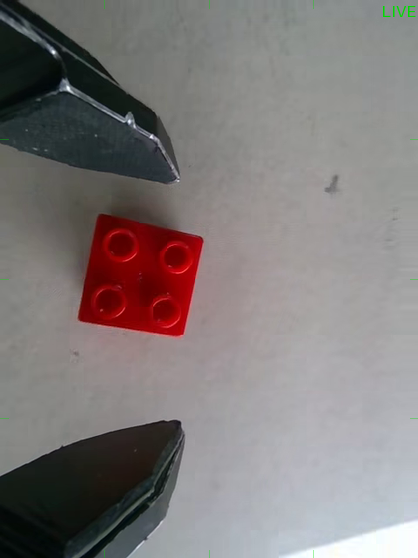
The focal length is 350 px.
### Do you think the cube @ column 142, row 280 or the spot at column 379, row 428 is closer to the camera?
cube @ column 142, row 280

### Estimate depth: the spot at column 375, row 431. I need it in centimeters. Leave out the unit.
17.1

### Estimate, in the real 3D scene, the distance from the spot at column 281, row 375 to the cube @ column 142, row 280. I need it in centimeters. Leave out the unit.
8.5

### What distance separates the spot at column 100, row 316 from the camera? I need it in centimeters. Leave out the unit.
9.9

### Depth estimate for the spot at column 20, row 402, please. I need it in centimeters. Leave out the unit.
12.1

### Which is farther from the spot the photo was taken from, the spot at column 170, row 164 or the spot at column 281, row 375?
spot at column 281, row 375

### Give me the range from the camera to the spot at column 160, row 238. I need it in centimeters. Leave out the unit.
10.2

